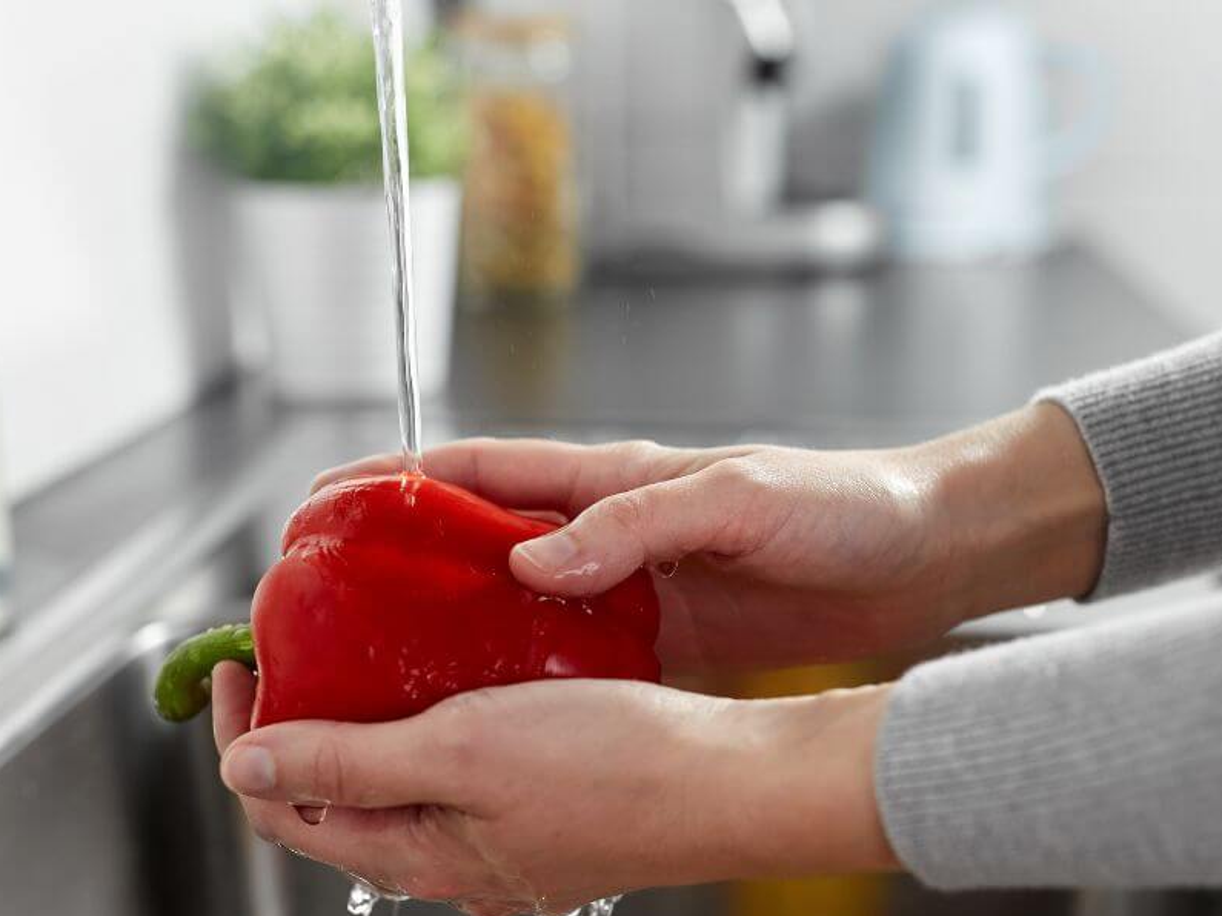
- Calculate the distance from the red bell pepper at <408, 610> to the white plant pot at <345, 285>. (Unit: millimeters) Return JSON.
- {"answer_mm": 529}
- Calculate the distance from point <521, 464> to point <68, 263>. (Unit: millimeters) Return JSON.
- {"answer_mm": 340}
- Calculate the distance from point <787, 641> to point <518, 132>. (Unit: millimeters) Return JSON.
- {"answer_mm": 739}
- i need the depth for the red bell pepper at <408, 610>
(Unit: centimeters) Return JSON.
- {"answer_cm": 72.0}
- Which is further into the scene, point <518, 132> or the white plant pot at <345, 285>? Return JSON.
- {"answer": "point <518, 132>"}
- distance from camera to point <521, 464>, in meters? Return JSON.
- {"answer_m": 0.836}
